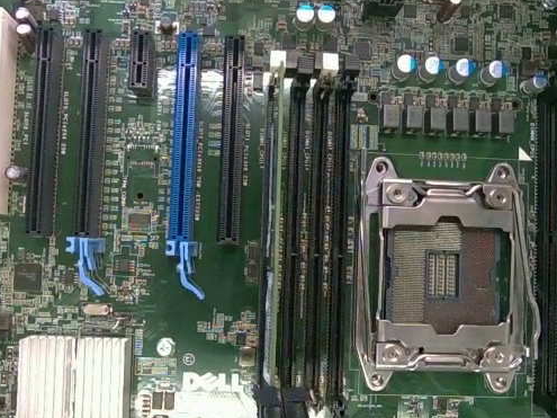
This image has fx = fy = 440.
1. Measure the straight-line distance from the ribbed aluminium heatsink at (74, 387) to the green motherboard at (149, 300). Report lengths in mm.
Approximately 47 mm.
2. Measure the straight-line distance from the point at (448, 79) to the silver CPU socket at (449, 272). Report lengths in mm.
Approximately 89 mm.
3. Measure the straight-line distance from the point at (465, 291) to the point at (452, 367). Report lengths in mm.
Approximately 34 mm.
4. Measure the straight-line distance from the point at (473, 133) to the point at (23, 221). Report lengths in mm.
Approximately 207 mm.
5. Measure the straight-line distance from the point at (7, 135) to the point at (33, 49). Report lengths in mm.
Approximately 41 mm.
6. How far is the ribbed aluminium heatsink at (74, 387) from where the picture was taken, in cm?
Approximately 17.7 cm.
